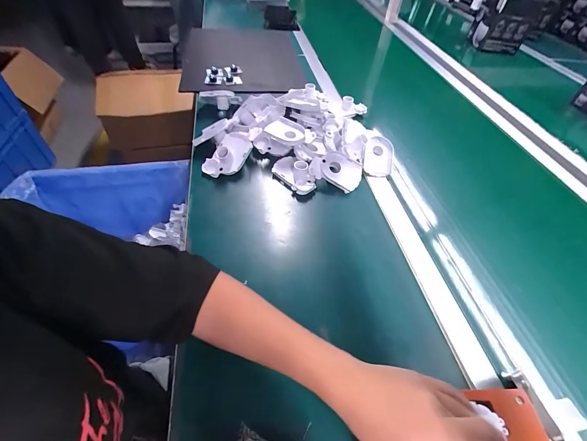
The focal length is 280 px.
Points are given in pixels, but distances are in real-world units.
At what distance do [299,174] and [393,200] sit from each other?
0.236m

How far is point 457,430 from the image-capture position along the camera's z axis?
0.211 m

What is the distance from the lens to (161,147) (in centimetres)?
133.4

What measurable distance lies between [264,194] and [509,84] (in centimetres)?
98.0

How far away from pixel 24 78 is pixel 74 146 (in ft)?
1.117

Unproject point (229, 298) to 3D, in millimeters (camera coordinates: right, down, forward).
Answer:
(-70, 84, 308)

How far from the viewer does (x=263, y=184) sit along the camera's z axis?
1.862ft

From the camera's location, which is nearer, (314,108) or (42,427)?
(42,427)

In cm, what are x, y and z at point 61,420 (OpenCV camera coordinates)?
(-14.9, 12.8, 18.2)

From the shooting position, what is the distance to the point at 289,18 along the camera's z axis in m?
1.025

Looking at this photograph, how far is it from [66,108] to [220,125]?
1350 millimetres

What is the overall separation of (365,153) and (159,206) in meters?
0.588

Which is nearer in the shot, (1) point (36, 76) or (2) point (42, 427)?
(2) point (42, 427)

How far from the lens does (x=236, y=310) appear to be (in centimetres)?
30.3

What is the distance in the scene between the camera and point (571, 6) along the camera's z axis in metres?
1.670

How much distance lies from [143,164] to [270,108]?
0.379 m

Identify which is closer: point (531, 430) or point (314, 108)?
point (531, 430)

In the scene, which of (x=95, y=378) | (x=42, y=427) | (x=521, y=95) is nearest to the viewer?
(x=42, y=427)

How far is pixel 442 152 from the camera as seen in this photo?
1.014 m

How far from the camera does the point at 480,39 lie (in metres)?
1.071

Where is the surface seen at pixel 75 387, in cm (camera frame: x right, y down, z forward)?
(-15.2, 11.7, 19.9)

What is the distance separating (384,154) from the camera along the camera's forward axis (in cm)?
59.7

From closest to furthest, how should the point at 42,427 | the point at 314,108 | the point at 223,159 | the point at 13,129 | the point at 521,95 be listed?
the point at 42,427
the point at 223,159
the point at 314,108
the point at 521,95
the point at 13,129
